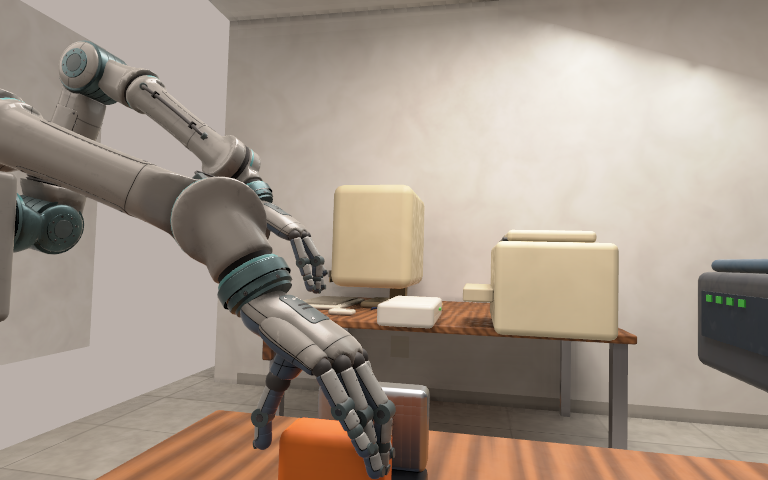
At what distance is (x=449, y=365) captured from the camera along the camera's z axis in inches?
136.86

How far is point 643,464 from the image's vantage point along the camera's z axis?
0.688 m

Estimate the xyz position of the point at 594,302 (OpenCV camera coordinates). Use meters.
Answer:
(0.815, 0.242, 1.823)

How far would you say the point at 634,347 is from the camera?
324.2cm

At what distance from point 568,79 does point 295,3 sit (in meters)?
2.147

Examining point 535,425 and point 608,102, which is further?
point 608,102

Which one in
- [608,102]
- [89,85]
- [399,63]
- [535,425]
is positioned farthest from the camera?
[399,63]

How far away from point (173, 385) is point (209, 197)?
3805 millimetres

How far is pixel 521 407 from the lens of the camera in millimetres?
3365

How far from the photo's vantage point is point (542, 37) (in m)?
3.461

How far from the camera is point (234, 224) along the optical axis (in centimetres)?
40.3

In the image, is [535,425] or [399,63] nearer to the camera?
[535,425]

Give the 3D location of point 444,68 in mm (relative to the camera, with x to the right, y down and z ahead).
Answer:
(461, -1307, 3590)

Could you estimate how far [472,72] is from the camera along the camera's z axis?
354.7 cm

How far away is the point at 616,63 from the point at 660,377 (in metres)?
2.208

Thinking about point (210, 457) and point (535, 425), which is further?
point (535, 425)

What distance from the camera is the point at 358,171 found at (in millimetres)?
3682

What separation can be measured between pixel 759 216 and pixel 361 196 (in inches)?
105.08

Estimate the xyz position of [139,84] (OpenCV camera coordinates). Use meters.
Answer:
(-0.412, -0.262, 0.794)

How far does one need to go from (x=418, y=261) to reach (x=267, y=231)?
88.76 inches

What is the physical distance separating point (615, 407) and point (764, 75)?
2.666m

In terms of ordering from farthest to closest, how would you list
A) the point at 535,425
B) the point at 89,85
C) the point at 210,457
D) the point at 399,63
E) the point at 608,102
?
the point at 399,63, the point at 608,102, the point at 535,425, the point at 89,85, the point at 210,457

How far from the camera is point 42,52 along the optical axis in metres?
4.520
